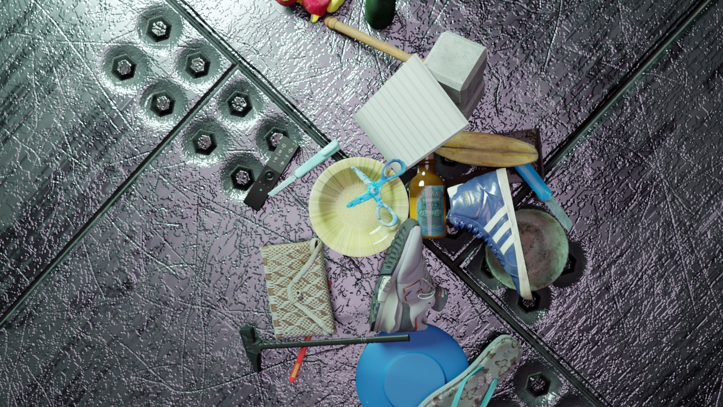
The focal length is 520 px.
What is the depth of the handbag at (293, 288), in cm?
96.6
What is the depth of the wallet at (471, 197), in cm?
97.6
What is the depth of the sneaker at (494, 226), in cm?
91.7
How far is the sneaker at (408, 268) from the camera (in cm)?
94.8
